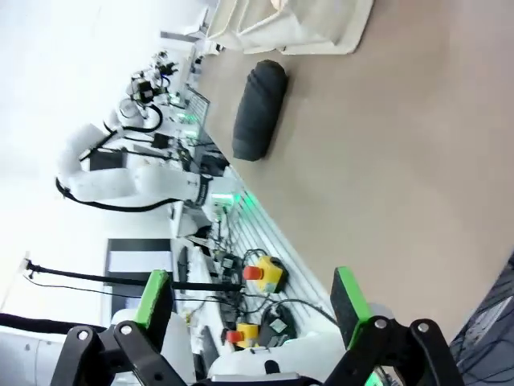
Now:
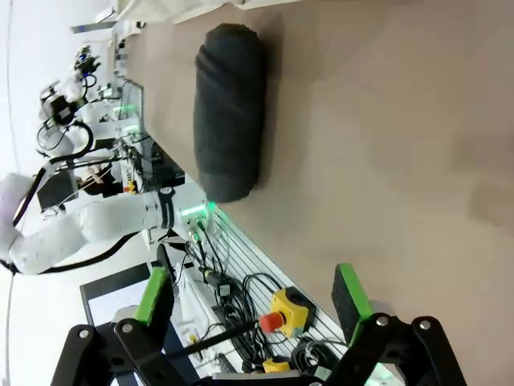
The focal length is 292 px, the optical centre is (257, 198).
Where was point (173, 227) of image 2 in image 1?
[203, 206]
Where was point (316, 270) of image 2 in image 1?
[282, 203]
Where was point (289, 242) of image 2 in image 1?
[273, 189]
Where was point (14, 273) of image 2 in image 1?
[64, 197]
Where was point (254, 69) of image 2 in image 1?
[277, 88]
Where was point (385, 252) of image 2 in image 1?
[314, 183]
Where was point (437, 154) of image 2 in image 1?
[341, 129]
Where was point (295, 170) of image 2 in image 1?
[285, 146]
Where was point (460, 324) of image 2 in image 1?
[343, 220]
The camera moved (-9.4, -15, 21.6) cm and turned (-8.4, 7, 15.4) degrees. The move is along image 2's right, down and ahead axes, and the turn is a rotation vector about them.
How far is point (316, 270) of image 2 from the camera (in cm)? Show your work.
Match in image 1: (282, 203)
Lens distortion: small
Corrected for the turn = (282, 203) rotated by (8.4, -7, -15.4) degrees = (241, 158)
Disparity in y = 158 − 270 = -112 px
Pixels from centre = 158 − 198 = -40 px
Depth = (focal length × move down − pixels from centre × move ahead) ÷ disparity = (292 × (-15) − (-40) × 21.6) ÷ (-112) = (-4380 − (-864)) ÷ (-112) = -3516 ÷ (-112) = 31.4 cm
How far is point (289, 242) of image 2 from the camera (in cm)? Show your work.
Match in image 1: (273, 189)
Lens distortion: small
Corrected for the turn = (273, 189) rotated by (8.4, -7, -15.4) degrees = (229, 147)
Disparity in y = 147 − 242 = -95 px
Pixels from centre = 147 − 198 = -51 px
Depth = (focal length × move down − pixels from centre × move ahead) ÷ disparity = (292 × (-15) − (-51) × 21.6) ÷ (-95) = (-4380 − (-1101.6)) ÷ (-95) = -3278.4 ÷ (-95) = 34.5 cm
